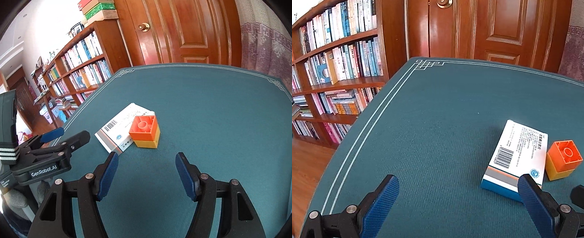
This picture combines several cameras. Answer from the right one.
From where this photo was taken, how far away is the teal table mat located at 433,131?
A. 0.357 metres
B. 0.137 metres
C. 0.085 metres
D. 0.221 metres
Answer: D
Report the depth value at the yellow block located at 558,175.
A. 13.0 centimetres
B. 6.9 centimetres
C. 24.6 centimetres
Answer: A
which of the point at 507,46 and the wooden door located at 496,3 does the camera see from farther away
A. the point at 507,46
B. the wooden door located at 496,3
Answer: A
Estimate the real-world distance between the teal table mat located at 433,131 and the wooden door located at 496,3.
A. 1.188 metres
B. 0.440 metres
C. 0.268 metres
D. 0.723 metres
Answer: D
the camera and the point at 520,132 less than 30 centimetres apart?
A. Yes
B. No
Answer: A
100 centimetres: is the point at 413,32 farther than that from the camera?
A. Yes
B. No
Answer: B
